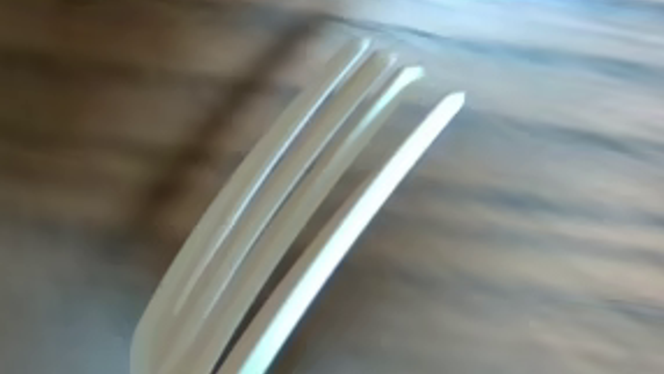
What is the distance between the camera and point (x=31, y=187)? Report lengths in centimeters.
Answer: 8.7 cm.
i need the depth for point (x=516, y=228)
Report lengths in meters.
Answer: 0.095 m.
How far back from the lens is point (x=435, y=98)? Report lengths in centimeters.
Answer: 8.8 cm.
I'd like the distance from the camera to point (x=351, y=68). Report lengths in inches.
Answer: 3.4 in.
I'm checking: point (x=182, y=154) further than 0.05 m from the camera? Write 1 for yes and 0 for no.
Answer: 1
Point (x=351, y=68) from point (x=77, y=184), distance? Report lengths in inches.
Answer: 1.4 in.
